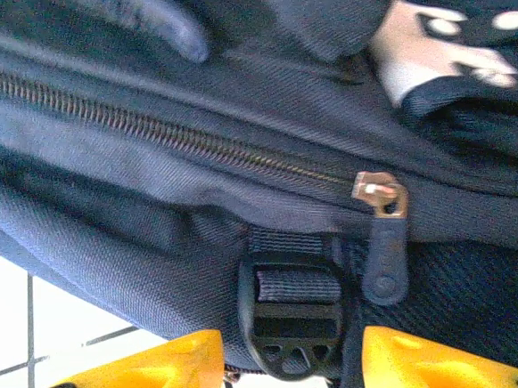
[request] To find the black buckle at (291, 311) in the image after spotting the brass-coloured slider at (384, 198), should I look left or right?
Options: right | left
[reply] left
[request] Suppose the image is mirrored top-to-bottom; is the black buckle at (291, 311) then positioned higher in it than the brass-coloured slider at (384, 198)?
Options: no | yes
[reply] yes
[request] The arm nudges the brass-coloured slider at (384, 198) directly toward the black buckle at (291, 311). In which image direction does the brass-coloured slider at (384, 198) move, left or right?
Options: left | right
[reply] left
